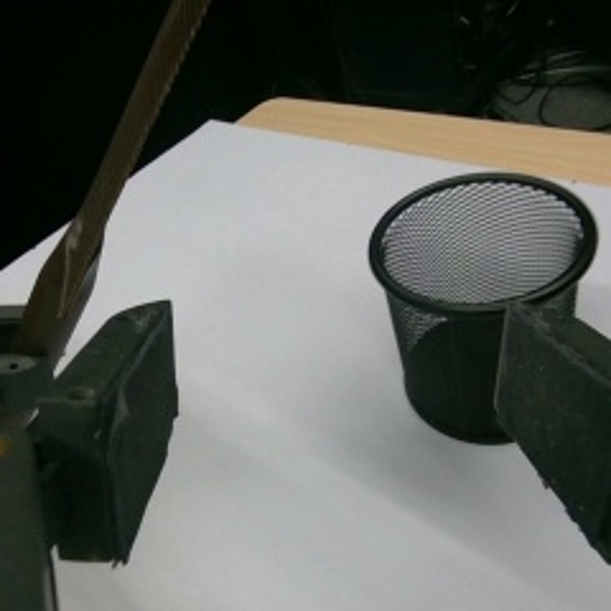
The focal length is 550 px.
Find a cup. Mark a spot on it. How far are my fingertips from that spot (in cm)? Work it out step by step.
Where the fingertips would meet: pixel (332, 346), depth ≈ 11.2 cm
Cup: pixel (482, 243), depth ≈ 26.8 cm
Forward = object depth − fingertip depth = 26.8 − 11.2 = 15.6 cm
Right of the fingertips ≈ 8.5 cm
Down from the fingertips ≈ -3.9 cm
Straight-line distance = √(forward² + right² + down²) = √(15.6² + 8.5² + (-3.9)²) = 18.2 cm
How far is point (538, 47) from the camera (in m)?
1.80
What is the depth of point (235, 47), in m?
1.57
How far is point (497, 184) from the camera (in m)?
0.25
